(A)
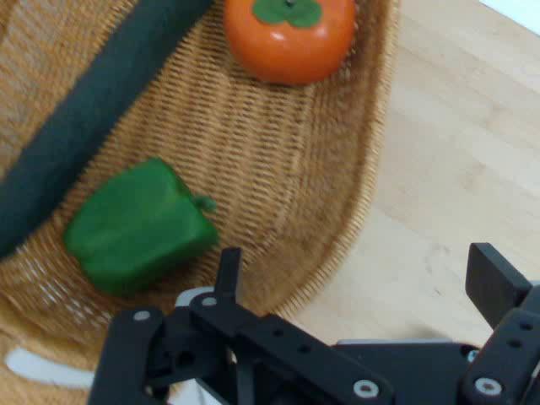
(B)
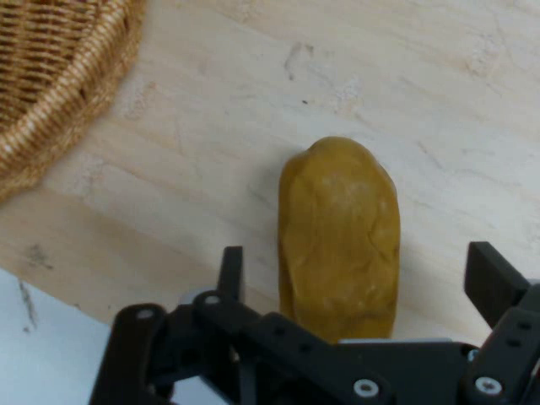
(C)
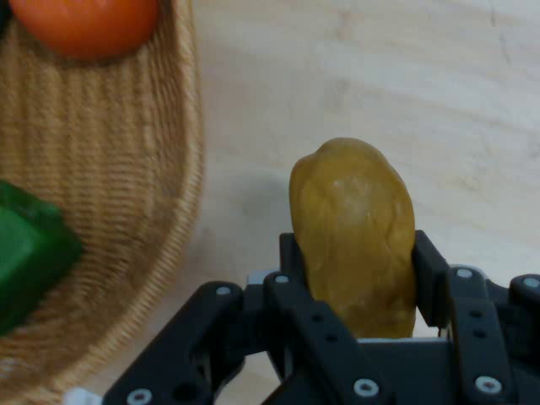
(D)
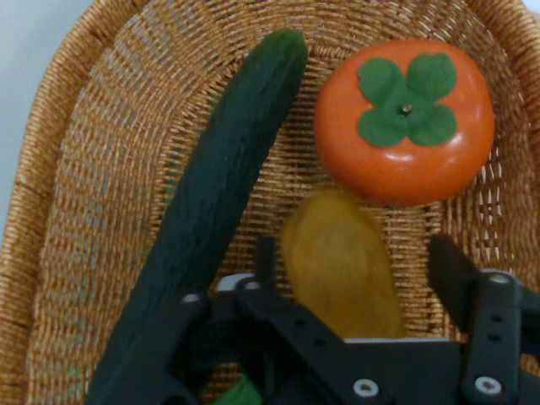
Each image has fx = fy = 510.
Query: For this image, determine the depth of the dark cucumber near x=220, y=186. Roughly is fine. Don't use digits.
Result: twenty-seven centimetres
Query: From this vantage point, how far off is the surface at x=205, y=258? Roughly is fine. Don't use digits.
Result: twenty-six centimetres
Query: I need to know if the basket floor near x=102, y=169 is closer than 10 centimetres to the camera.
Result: no
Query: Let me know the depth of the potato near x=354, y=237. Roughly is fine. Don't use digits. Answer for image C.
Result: seventeen centimetres
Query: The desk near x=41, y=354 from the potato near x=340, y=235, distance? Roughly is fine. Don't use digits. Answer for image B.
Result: sixteen centimetres
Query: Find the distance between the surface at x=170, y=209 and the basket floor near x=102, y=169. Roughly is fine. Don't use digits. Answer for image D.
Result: seven centimetres
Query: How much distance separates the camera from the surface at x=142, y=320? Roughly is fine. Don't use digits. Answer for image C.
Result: twenty-four centimetres
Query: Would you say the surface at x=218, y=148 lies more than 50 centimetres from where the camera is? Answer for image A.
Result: no
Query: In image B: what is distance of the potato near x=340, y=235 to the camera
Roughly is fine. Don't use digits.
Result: nineteen centimetres
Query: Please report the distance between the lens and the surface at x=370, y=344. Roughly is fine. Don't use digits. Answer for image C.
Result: twelve centimetres
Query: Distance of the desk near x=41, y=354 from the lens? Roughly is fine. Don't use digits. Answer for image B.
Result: twenty-five centimetres
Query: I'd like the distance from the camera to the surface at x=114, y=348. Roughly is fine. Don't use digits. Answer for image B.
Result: eleven centimetres
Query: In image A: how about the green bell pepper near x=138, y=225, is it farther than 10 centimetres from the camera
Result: yes
